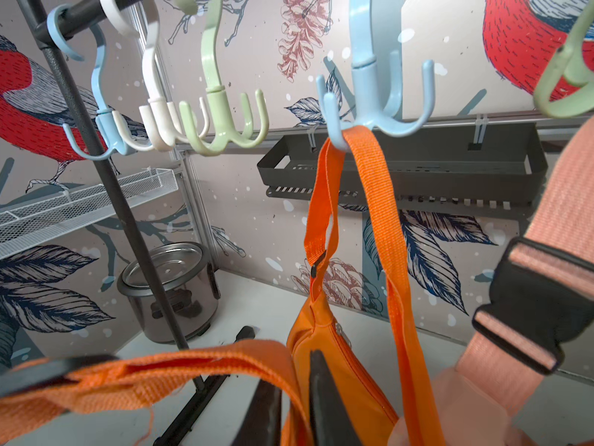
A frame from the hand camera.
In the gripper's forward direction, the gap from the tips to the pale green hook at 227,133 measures 5.8in.
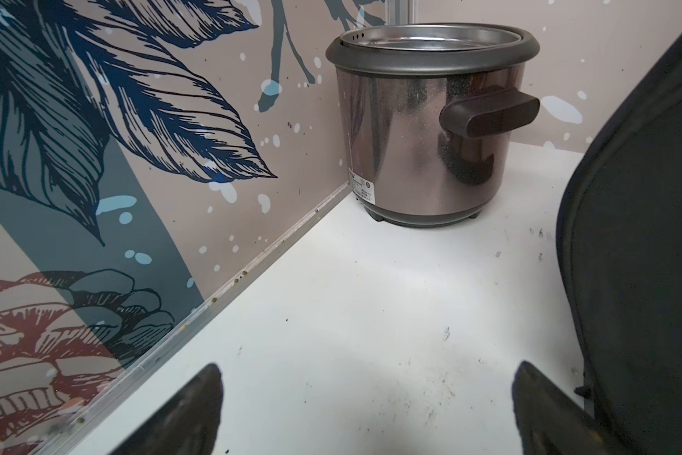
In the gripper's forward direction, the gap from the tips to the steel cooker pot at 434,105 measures 7.7in.
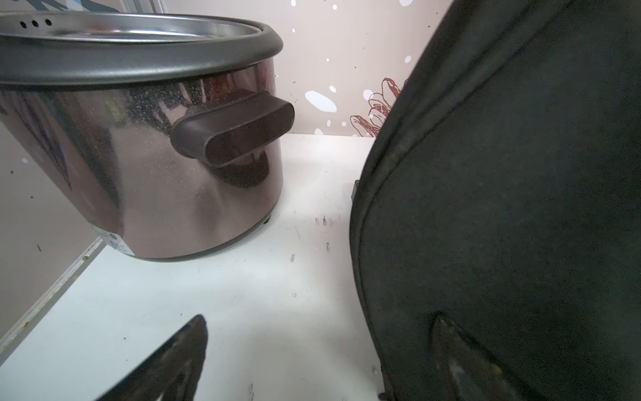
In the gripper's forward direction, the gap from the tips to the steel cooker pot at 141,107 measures 2.6in.
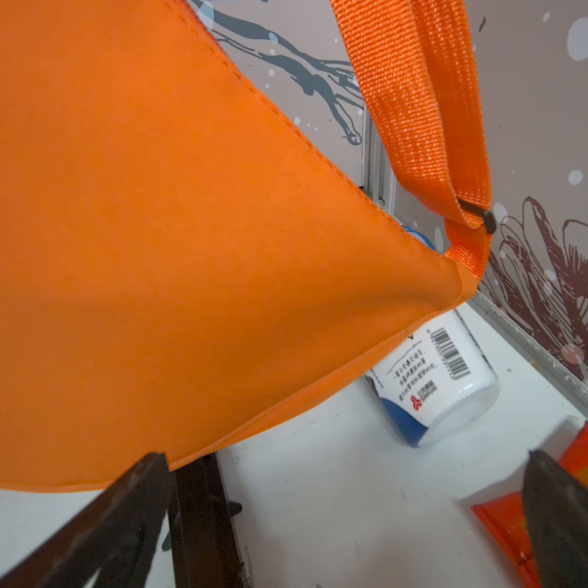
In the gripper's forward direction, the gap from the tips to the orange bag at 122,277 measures 1.2in.
